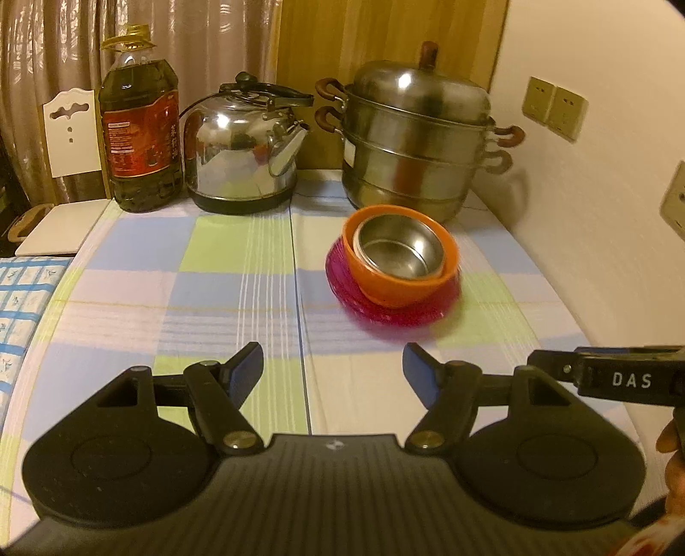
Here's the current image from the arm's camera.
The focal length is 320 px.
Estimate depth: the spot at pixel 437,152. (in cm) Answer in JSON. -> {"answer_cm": 46.9}
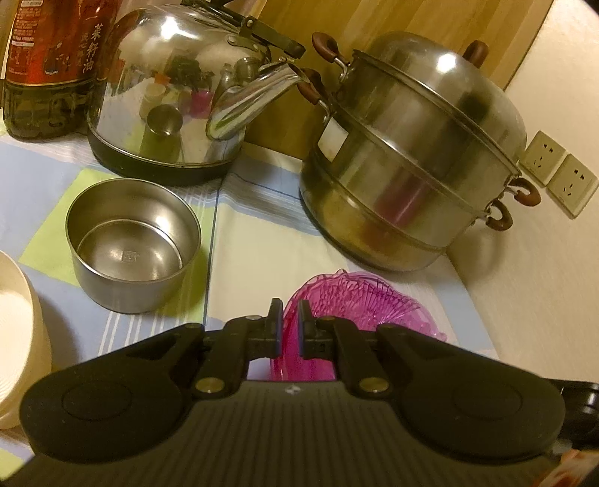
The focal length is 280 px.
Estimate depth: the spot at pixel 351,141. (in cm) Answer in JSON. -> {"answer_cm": 29.8}
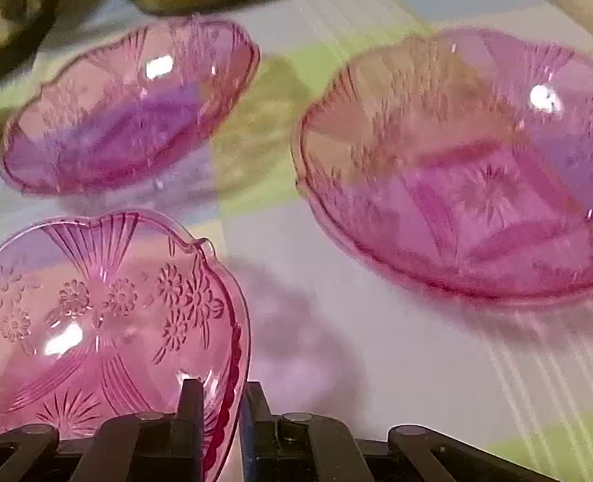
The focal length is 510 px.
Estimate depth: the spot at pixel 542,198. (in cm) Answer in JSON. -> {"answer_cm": 24.1}
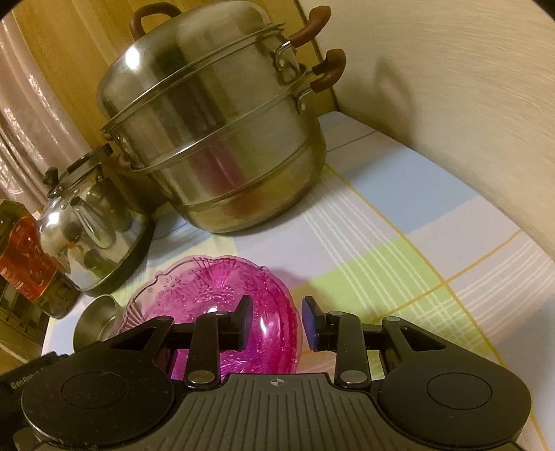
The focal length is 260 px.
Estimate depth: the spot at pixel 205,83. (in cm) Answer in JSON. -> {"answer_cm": 21.0}
